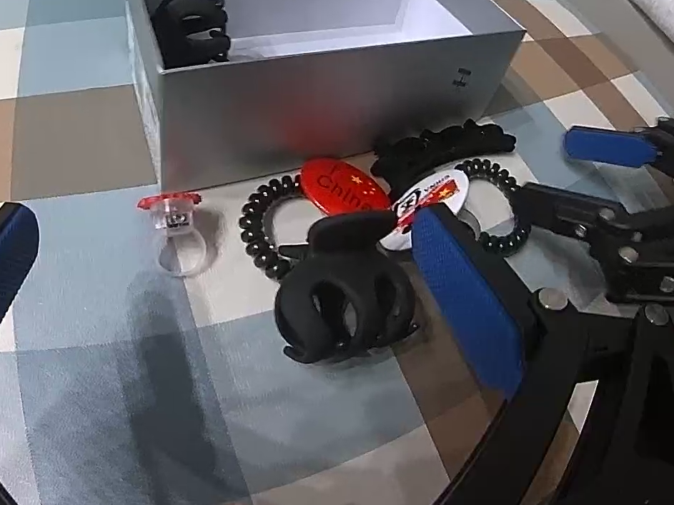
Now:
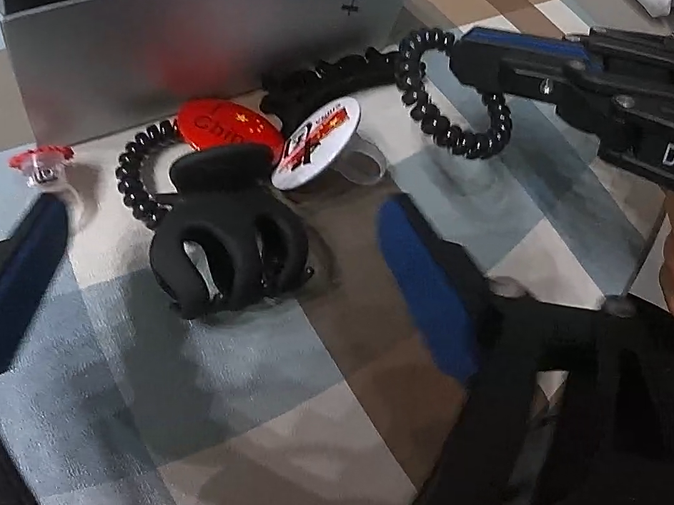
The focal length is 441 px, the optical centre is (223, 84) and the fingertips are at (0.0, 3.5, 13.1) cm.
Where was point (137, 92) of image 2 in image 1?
[263, 148]
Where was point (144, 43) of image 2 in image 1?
[276, 106]
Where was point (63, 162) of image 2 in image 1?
[192, 208]
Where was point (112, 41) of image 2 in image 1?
[249, 102]
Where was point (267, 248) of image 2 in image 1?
[382, 305]
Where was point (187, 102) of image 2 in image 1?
[307, 160]
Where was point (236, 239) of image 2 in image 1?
[361, 296]
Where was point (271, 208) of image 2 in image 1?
[389, 270]
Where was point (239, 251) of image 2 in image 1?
[362, 306]
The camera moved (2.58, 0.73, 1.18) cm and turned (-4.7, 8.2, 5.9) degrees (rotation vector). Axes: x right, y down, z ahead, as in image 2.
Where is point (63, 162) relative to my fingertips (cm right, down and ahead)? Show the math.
In image 1: (192, 208)
Lens distortion: too large to triangulate
Depth by eye ≈ 14.3 cm
Right of the camera ≈ -5.5 cm
Down from the camera ≈ 2.7 cm
Offset = (right, down, depth) − fingertips = (-5.5, 2.7, 14.3) − (0.0, 3.5, 13.1) = (-5.5, -0.8, 1.2) cm
If I closed now, would that point be between the fingertips? no
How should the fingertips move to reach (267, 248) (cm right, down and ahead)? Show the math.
In image 1: (382, 305)
Lens distortion: too large to triangulate
Depth by eye ≈ 12.4 cm
Right of the camera ≈ 1.3 cm
Down from the camera ≈ 4.9 cm
Offset = (right, down, depth) − fingertips = (1.3, 4.9, 12.4) − (0.0, 3.5, 13.1) = (1.3, 1.4, -0.7) cm
If I closed now, would that point be between the fingertips? maybe
